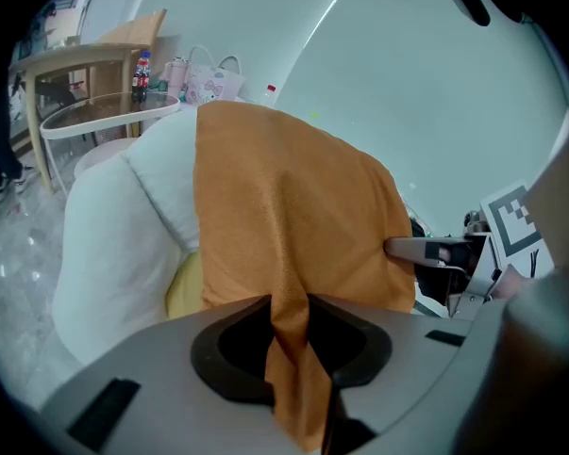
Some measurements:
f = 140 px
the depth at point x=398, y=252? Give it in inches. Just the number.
5.5
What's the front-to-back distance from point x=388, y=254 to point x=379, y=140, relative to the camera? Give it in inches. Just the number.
15.5
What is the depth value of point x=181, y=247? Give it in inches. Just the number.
11.7
